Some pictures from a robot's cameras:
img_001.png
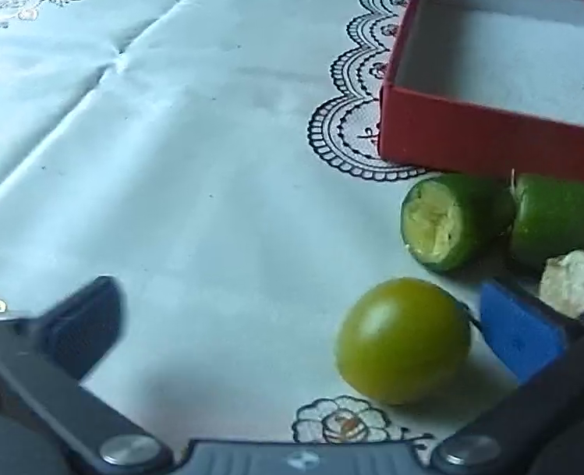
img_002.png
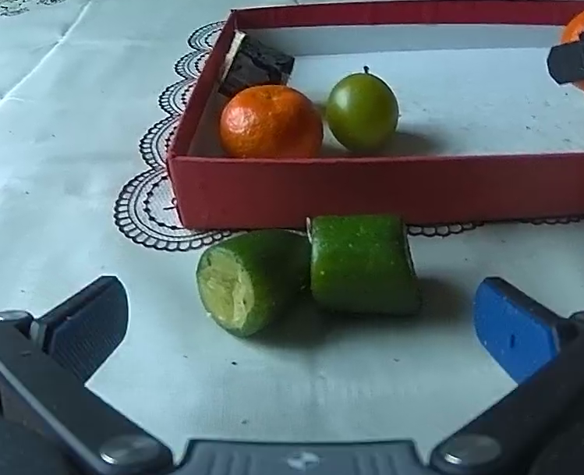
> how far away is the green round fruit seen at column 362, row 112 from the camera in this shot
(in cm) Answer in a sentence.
The green round fruit seen at column 362, row 112 sits 25.0 centimeters from the camera.
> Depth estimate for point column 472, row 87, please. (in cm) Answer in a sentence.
Point column 472, row 87 has a depth from the camera of 31.3 centimeters.
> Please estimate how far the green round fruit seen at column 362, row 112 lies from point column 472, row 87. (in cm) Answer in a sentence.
The green round fruit seen at column 362, row 112 and point column 472, row 87 sit about 10.1 centimeters from each other.
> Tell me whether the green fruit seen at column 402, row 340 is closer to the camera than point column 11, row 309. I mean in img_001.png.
yes
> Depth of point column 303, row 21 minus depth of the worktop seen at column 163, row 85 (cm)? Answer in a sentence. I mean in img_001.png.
From the camera, point column 303, row 21 is more distant than the worktop seen at column 163, row 85 by 5.4 centimeters.
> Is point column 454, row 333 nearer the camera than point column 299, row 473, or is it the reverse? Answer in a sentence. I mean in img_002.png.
When point column 454, row 333 and point column 299, row 473 are compared by distance to the camera, the closer is point column 299, row 473.
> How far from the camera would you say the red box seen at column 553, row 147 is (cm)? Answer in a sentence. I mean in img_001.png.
Relative to the camera, the red box seen at column 553, row 147 sits at a depth of 20.0 centimeters.
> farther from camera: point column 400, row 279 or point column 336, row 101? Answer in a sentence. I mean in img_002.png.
Given point column 400, row 279 and point column 336, row 101, the farther one from the lens is point column 336, row 101.
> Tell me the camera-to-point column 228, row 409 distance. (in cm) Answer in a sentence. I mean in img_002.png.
The z-distance from the camera to point column 228, row 409 is 16.5 centimeters.
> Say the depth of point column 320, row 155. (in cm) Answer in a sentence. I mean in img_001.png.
The distance between the lens and point column 320, row 155 is 23.8 centimeters.
